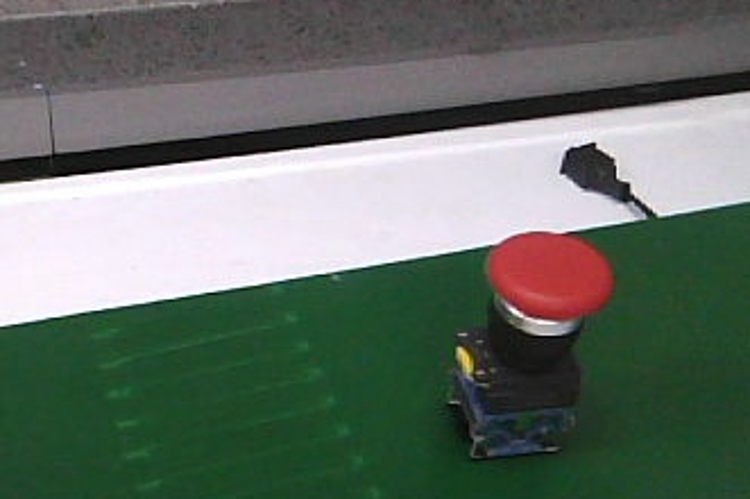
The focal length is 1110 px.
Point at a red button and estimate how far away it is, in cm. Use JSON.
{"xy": [551, 277], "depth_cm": 34.0}
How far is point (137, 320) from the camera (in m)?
0.429
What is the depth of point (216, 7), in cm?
54.9
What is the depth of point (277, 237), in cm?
57.4
